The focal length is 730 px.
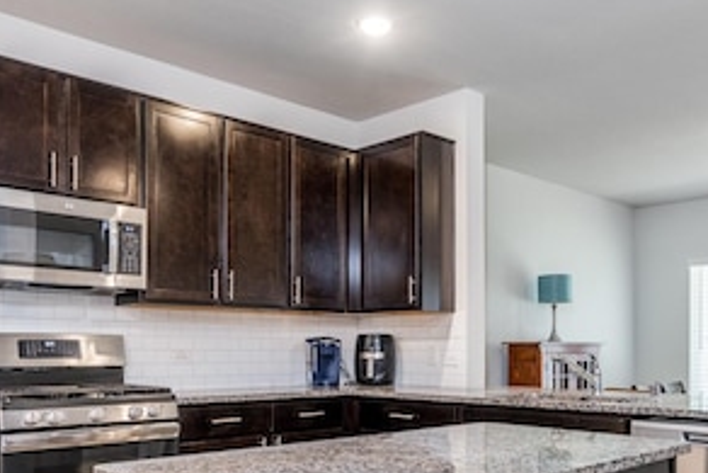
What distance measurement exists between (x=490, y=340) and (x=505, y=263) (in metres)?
0.70

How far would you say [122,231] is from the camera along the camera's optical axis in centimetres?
350

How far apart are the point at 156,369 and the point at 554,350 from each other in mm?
3242

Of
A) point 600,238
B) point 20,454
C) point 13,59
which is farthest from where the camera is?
point 600,238

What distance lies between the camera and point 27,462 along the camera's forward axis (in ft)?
9.44

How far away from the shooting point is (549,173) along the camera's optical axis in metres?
6.40

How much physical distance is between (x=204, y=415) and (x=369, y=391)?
1.01 meters

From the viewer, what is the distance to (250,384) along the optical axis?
14.2 ft

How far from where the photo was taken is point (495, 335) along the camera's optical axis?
597 cm

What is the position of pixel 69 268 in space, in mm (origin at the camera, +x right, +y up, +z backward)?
(-1255, -158, -3332)

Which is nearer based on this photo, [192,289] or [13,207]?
[13,207]

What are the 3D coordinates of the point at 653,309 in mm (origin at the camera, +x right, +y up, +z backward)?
(3177, -776, -7451)

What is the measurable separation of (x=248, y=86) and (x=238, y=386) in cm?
176

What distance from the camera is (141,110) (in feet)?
12.2

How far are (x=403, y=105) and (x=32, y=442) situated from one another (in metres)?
2.91

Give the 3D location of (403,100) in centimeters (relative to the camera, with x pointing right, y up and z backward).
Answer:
(32, 81, -461)

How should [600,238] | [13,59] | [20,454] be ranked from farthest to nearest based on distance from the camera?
[600,238]
[13,59]
[20,454]

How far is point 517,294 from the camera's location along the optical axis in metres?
6.24

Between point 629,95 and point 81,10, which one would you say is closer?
point 81,10

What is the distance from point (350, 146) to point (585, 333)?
3.28 metres

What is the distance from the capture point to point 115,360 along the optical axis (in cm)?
374

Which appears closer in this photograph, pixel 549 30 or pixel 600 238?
pixel 549 30

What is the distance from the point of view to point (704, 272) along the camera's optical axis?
23.4ft
